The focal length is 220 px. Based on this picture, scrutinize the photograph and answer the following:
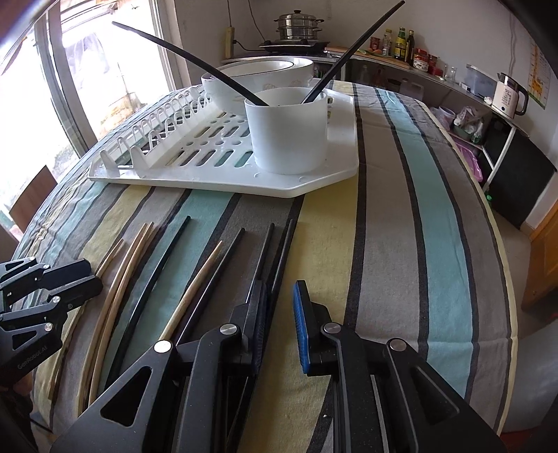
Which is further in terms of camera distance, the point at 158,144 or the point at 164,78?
the point at 164,78

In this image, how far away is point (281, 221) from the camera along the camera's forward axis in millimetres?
161

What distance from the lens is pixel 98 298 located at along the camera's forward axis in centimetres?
12.7

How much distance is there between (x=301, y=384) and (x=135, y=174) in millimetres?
257

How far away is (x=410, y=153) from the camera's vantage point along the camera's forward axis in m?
0.212

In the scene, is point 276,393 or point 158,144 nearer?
point 276,393

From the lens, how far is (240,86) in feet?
0.467

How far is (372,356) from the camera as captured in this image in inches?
2.61

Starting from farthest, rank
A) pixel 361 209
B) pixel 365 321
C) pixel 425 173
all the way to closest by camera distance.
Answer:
pixel 425 173 > pixel 361 209 > pixel 365 321

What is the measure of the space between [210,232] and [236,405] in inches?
4.78

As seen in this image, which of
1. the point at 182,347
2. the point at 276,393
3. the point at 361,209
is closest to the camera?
the point at 182,347

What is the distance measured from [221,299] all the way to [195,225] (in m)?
0.068

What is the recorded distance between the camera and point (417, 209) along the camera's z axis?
0.159 metres

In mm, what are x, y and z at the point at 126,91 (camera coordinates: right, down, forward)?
(-2455, -2306, 2237)

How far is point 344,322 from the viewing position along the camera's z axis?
114 mm

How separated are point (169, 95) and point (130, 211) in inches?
19.86

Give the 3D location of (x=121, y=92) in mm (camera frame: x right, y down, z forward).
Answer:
(-2490, -2260, 2153)

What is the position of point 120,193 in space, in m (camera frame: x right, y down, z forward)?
(-0.189, -0.049, 0.205)

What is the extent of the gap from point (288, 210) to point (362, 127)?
184 mm

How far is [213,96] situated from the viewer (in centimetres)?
22.1

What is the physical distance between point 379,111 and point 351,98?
5.3 centimetres

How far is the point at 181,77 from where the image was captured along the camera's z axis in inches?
35.52

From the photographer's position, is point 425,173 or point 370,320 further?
point 425,173
